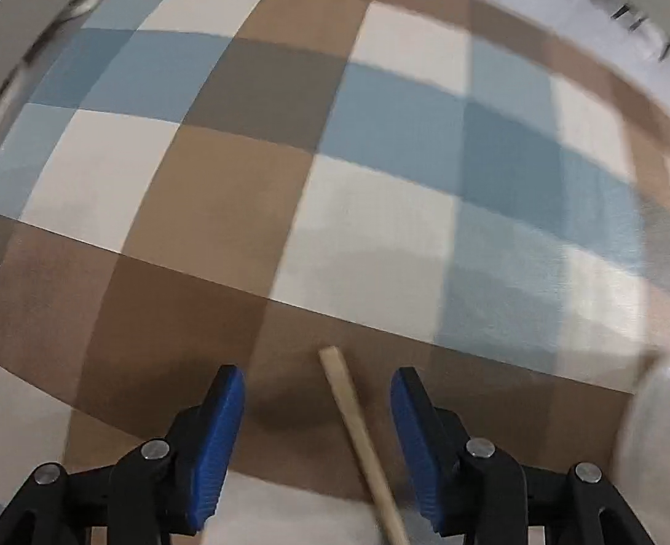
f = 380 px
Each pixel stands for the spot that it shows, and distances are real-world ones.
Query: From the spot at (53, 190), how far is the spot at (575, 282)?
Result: Approximately 9.5 in
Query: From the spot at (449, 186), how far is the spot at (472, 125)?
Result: Approximately 1.6 in
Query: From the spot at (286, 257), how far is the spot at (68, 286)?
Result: Approximately 3.5 in
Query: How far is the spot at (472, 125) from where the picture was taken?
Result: Approximately 6.5 in
